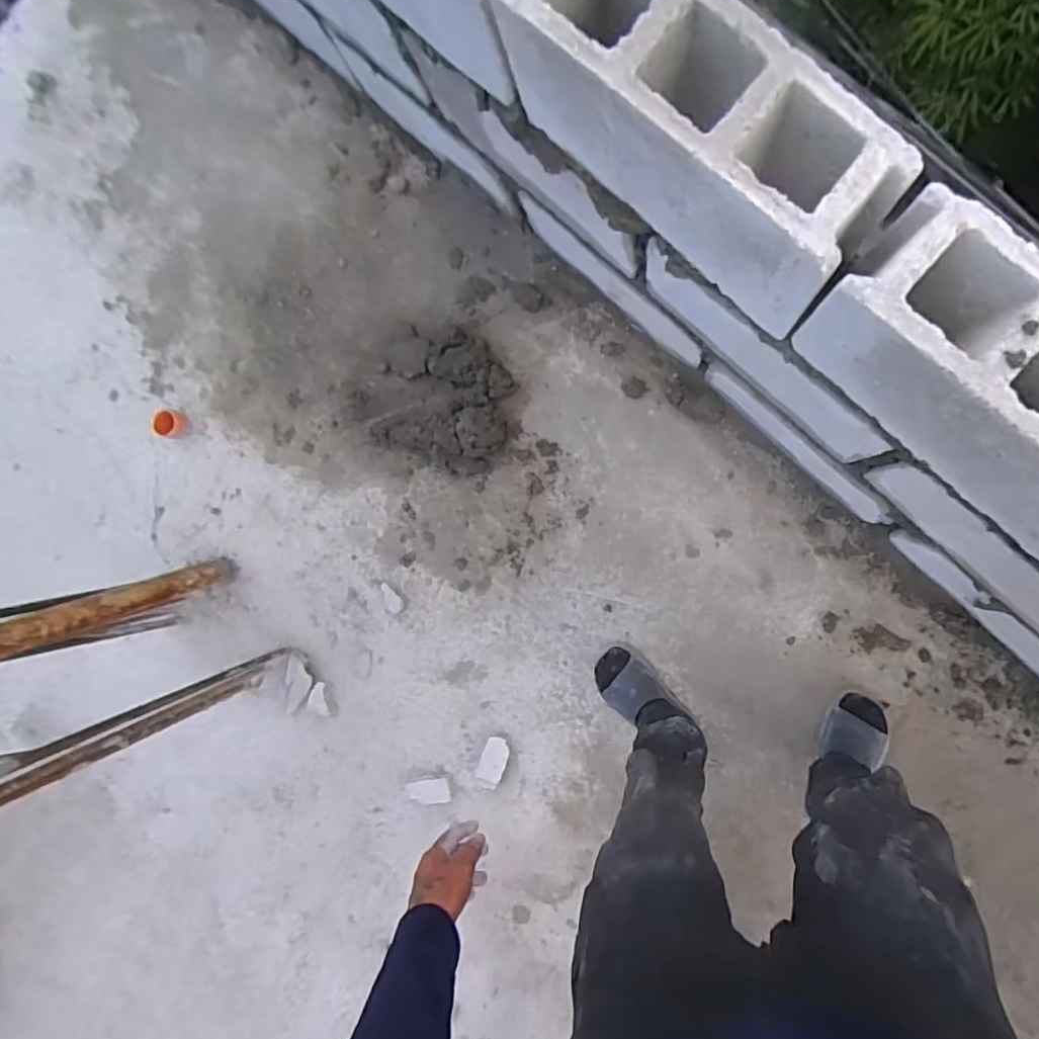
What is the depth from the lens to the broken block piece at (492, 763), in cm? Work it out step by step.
Edge pixels: (502, 737), (483, 788)
Physical span parallel to the image plane ≈ 10.9 cm
Span in pixels = √((502 − 483)² + (788 − 737)²) = 54 px
Focal length ≈ 580 px
Distance = focal length × physical span ÷ span in pixels = 580 × 10.9 ÷ 54 = 117.1 cm
